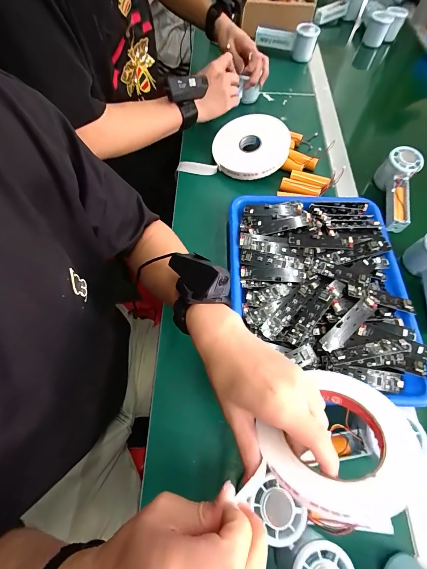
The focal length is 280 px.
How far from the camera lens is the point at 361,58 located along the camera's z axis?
2.828 ft

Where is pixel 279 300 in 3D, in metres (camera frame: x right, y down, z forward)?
(0.094, 0.024, 0.390)

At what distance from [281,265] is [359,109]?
907 millimetres

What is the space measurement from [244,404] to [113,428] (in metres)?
0.350

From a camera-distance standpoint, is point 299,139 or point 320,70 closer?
point 299,139

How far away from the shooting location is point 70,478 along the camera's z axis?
416 mm

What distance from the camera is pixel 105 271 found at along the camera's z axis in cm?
34.2

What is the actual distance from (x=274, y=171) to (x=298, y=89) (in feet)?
1.099

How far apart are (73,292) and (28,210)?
0.272 ft

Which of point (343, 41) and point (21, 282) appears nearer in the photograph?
point (21, 282)

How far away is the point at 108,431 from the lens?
0.463 metres

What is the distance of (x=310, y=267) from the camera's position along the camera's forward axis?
1.329ft

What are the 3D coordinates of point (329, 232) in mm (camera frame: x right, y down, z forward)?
(179, -79, 434)

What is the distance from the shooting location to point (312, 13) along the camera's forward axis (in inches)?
29.39

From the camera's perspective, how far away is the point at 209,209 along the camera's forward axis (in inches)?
21.58

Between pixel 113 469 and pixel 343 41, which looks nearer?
pixel 113 469

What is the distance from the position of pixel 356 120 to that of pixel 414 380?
103.2 centimetres

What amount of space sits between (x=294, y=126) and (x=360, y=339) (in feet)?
1.663

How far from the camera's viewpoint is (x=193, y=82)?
48.0cm

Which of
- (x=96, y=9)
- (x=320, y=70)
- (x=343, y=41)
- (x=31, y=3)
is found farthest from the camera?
(x=343, y=41)

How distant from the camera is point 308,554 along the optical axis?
0.238 metres

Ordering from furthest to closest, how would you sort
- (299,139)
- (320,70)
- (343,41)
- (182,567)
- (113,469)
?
(343,41) → (320,70) → (299,139) → (113,469) → (182,567)

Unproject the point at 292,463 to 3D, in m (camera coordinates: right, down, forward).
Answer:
(0.062, 0.139, 0.210)
